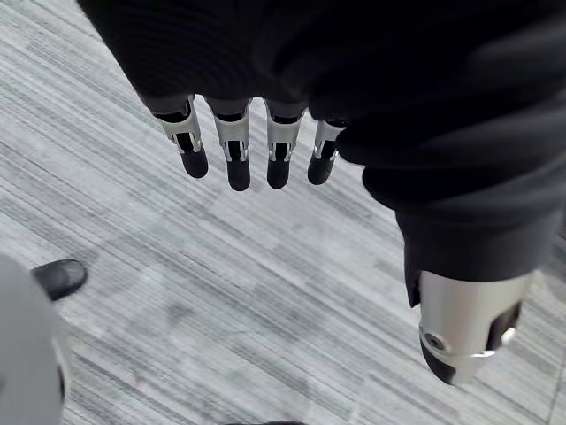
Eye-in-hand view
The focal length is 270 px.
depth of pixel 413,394 52.9 centimetres, roughly.
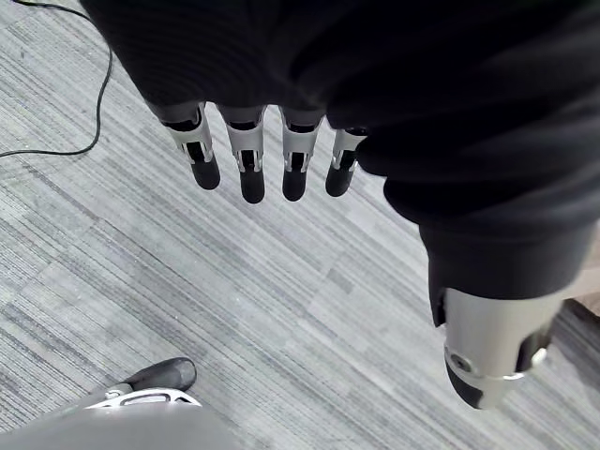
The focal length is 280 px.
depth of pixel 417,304 68.6 centimetres, roughly.
